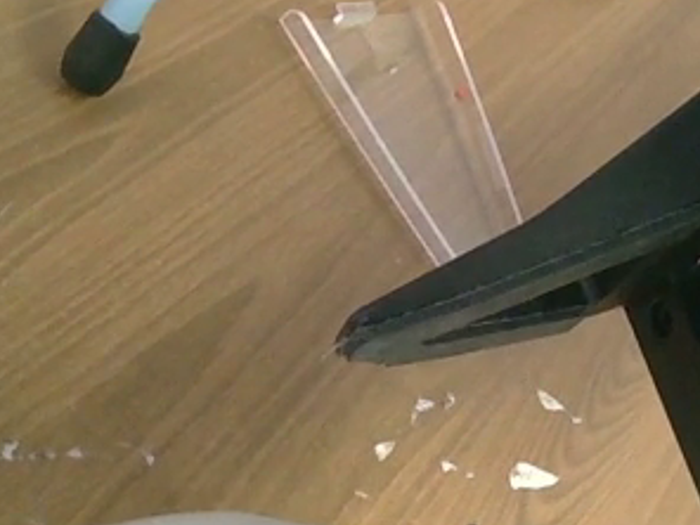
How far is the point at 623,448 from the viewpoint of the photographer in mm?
373

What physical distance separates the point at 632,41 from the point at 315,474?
32.0 centimetres

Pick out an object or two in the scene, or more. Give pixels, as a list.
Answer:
- clear tapered cover (410, 126)

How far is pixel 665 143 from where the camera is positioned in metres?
0.14

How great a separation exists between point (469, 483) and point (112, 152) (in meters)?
0.17

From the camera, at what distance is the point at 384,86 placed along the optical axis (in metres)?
0.40

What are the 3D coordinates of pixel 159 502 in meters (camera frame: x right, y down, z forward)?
(-0.056, 0.072, 0.282)

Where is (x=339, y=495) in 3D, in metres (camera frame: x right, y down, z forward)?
(-0.003, 0.077, 0.308)

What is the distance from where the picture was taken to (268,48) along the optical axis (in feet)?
1.24

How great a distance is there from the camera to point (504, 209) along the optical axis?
1.314 feet

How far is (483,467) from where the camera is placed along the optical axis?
1.109 feet

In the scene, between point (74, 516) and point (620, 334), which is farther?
point (620, 334)

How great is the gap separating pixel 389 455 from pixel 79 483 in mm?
104

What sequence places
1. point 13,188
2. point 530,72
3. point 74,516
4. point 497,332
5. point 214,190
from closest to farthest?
point 497,332 → point 74,516 → point 13,188 → point 214,190 → point 530,72

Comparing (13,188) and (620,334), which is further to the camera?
(620,334)

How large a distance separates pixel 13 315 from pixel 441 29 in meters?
0.24

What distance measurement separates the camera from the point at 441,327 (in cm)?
14.5

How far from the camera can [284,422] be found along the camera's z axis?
12.27 inches
